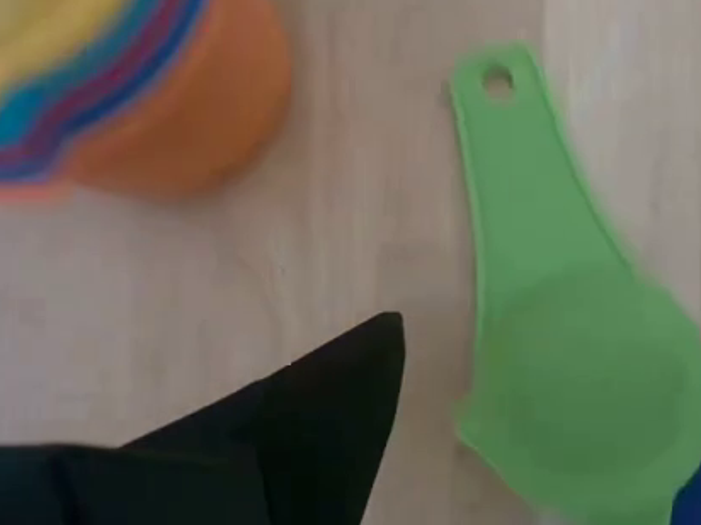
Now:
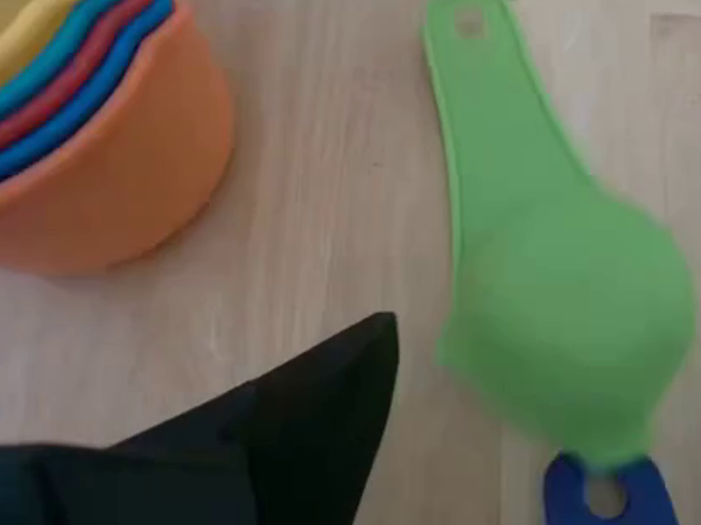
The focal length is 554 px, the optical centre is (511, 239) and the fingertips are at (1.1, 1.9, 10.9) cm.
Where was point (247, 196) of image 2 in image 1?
[304, 121]
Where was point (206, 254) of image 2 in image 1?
[272, 178]
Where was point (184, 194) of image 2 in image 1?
[251, 121]
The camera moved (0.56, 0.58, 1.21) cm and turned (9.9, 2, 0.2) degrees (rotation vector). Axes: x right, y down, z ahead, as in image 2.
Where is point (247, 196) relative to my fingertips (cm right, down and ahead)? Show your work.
Same point in image 1: (304, 121)
Lens distortion: small
Corrected for the turn = (304, 121) rotated by (-9.9, -2, -0.2) degrees = (286, 218)
Shift in x = 286 - 247 = 39 px
Pixels from centre = 286 - 511 = -225 px
Depth = (focal length · move right - pixels from centre · move ahead) / shift = (554 · 0.56 - (-225) · 1.21) / 39 = (310.24 - (-272.25)) / 39 = 582.49 / 39 = 14.9 cm
Right of the camera = (x - centre x) · depth / focal length = (247 - 511) · 14.9 / 554 = -7.1 cm
Down from the camera = (y - centre y) · depth / focal length = (196 - 239) · 14.9 / 554 = -1.2 cm
From the fingertips = (right, down, depth) - fingertips = (-7.1, -1.2, 14.9) - (1.1, 1.9, 10.9) = (-8.2, -3.1, 4.0) cm
Between the fingers? no
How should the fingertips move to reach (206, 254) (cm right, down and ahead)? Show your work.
Same point in image 1: (272, 178)
Lens distortion: small
Corrected for the turn = (272, 178) rotated by (-9.9, -2, -0.2) degrees = (250, 275)
Shift in x = 250 - 206 = 44 px
Pixels from centre = 250 - 511 = -261 px
Depth = (focal length · move right - pixels from centre · move ahead) / shift = (554 · 0.56 - (-261) · 1.21) / 44 = (310.24 - (-315.81)) / 44 = 626.05 / 44 = 14.2 cm
Right of the camera = (x - centre x) · depth / focal length = (206 - 511) · 14.2 / 554 = -7.8 cm
Down from the camera = (y - centre y) · depth / focal length = (254 - 239) · 14.2 / 554 = 0.4 cm
From the fingertips = (right, down, depth) - fingertips = (-7.8, 0.4, 14.2) - (1.1, 1.9, 10.9) = (-8.9, -1.5, 3.3) cm
Between the fingers? no
